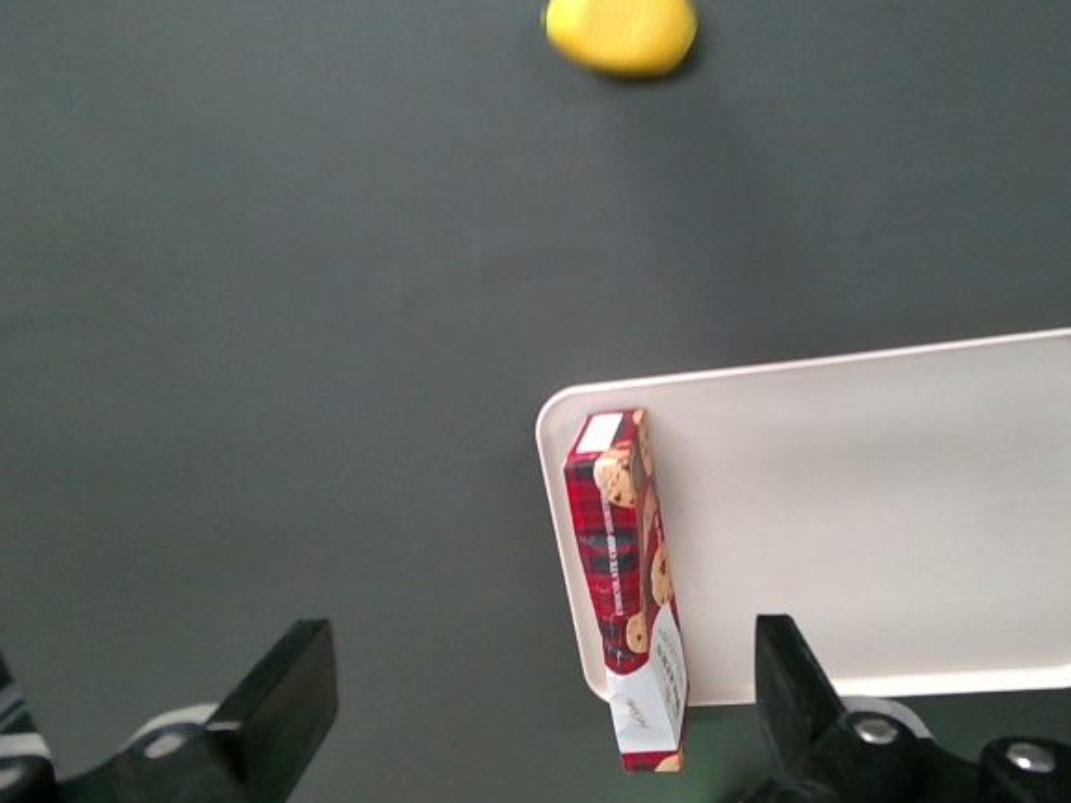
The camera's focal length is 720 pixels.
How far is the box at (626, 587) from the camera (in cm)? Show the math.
Physical span ≈ 24.1 cm
Endpoints: (599, 412), (655, 768)
Span in pixels = √((655 − 599)² + (768 − 412)²) = 360 px
Depth = focal length × physical span / span in pixels = 720 × 24.1 / 360 = 48.2 cm
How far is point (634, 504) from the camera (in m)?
0.431
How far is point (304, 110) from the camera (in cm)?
46.4
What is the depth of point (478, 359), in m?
0.502
